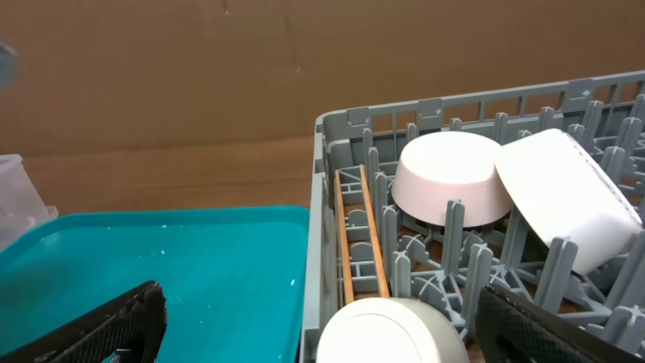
How much space is there between your fingertips and the white bowl seen at [569, 201]? (Unit: mm) A rough figure will do.
209 mm
How far is the teal tray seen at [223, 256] beyond where the jaws currently end, along the gripper axis? (Unit: mm) A rough figure will do.
227 mm
The teal tray is to the right of the end effector, true? Answer yes or no.
no
